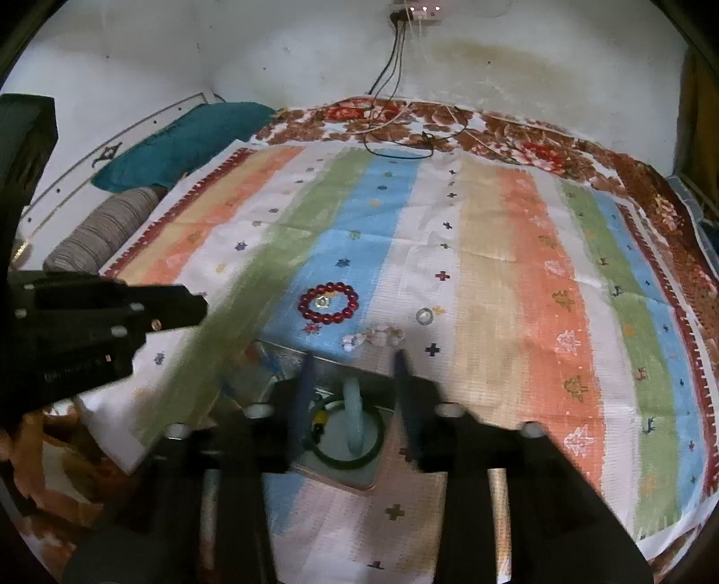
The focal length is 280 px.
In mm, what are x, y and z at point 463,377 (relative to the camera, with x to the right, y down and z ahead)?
(109, 88, 266)

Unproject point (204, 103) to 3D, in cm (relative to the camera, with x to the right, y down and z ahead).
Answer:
(-71.6, -88.0, 90.5)

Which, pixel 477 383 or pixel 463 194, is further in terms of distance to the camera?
pixel 463 194

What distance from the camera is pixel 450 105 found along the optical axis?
76.0 centimetres

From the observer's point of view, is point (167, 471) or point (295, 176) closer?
point (167, 471)

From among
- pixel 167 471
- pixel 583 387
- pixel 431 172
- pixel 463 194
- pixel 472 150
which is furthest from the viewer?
pixel 472 150

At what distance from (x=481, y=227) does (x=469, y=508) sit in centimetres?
46.0

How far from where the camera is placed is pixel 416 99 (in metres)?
0.801

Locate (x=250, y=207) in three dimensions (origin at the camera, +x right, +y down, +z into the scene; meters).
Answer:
(-0.225, -0.180, 0.527)

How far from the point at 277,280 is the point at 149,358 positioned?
0.220m

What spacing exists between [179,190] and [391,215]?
0.608 m

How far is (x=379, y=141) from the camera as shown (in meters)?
0.728

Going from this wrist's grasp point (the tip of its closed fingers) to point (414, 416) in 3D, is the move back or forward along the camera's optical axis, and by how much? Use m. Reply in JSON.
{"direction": "back", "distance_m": 0.052}

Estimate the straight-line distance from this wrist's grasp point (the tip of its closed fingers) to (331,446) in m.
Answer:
0.147

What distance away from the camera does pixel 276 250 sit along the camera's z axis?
16.80 inches

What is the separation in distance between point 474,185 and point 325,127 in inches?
22.15

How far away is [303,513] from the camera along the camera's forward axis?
178mm

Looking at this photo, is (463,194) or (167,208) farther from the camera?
(167,208)

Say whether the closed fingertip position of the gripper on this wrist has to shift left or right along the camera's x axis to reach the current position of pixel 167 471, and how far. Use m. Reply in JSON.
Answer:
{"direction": "left", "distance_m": 0.050}

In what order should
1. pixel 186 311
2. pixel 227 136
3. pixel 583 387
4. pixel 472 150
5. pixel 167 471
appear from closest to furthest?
1. pixel 167 471
2. pixel 186 311
3. pixel 583 387
4. pixel 472 150
5. pixel 227 136

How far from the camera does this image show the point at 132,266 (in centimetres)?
43.3

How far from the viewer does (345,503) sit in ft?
0.613

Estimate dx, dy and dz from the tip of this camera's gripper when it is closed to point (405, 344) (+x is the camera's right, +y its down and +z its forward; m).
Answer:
(0.050, 0.020, 0.172)

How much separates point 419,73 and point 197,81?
0.993 m

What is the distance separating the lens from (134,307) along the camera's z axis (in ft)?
0.306

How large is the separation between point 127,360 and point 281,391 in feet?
0.183

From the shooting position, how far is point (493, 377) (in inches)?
10.33
